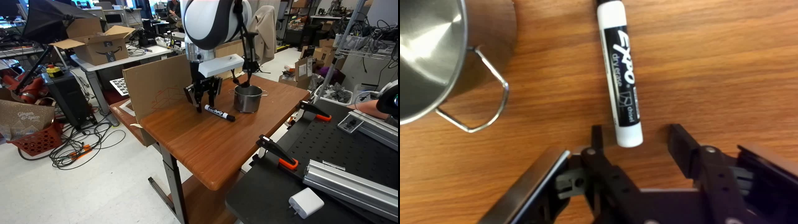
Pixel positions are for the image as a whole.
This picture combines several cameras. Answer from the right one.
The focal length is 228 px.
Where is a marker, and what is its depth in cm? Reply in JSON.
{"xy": [622, 78], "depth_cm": 15.3}
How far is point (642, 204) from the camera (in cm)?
7.8
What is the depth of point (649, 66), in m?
0.16
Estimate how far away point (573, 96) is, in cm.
16.9
